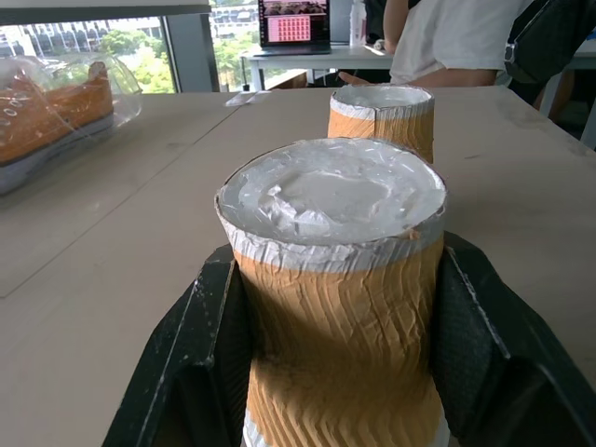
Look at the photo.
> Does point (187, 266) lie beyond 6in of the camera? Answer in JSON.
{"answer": true}
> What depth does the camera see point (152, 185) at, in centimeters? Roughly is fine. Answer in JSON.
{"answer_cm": 30}
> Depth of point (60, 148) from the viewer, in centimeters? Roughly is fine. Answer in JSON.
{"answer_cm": 34}
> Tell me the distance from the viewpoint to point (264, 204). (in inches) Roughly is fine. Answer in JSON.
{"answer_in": 3}
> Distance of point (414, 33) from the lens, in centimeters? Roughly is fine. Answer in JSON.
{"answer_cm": 93}
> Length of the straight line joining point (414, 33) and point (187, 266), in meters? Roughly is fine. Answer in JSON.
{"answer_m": 0.96}
